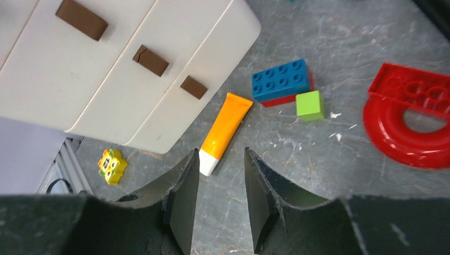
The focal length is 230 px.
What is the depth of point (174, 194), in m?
0.077
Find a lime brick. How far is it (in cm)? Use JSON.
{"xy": [308, 100], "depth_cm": 24.8}
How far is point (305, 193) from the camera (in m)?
0.080
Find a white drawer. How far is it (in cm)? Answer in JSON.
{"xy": [180, 20], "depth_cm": 27.2}
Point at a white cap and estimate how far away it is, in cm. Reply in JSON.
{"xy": [208, 161], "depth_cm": 31.1}
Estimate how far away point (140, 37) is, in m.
0.260
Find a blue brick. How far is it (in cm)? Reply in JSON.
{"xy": [280, 82], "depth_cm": 25.6}
